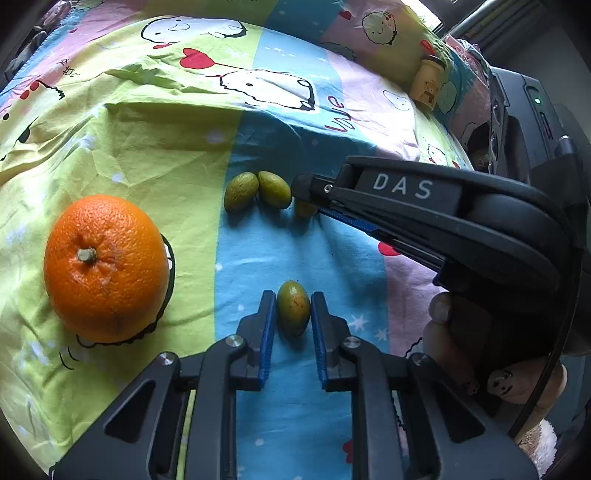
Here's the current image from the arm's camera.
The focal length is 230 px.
What distance separates the lone small green fruit @ (293, 307) from the camera?
[A] 11.3 cm
[B] 6.5 cm
=> A
What distance separates the bed sheet @ (147, 154) from the camera?
[A] 11.1 cm
[B] 22.2 cm
[C] 5.6 cm
=> A
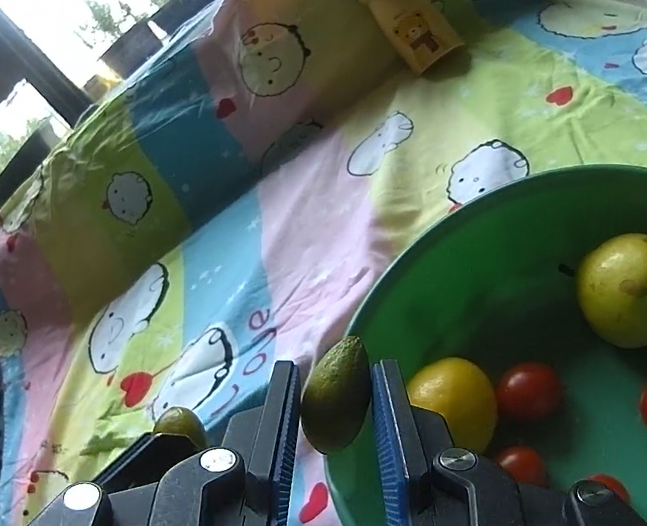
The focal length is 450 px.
What distance separates the spot at pixel (364, 521) from the camera?
[A] 9.7 cm
[B] 23.4 cm
[C] 36.5 cm
[D] 15.1 cm
=> D
What distance separates the small green fruit @ (337, 394) from the camera?
[A] 17.4 cm
[B] 11.3 cm
[C] 26.7 cm
=> B
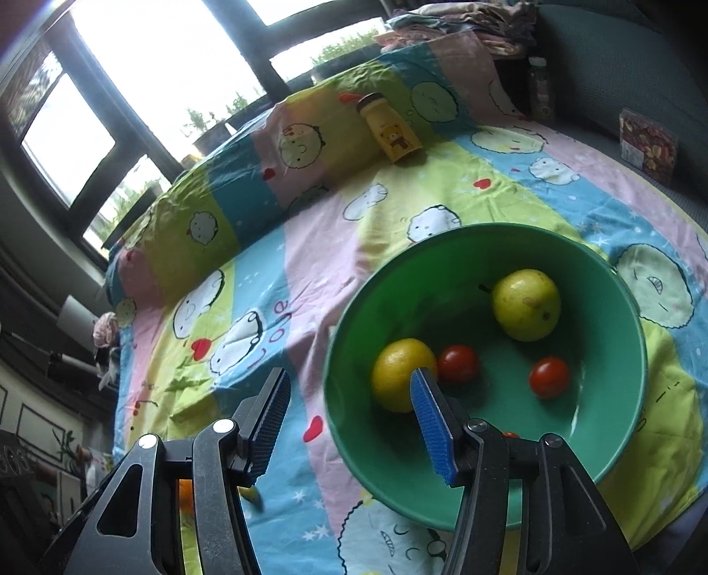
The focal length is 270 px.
What distance separates the yellow pear @ (527, 305) from the camera?
[A] 9.2 cm
[B] 16.1 cm
=> B
What distance separates the lemon @ (398, 376) from the camera?
[A] 33.5 cm
[B] 17.8 cm
[C] 9.4 cm
=> B
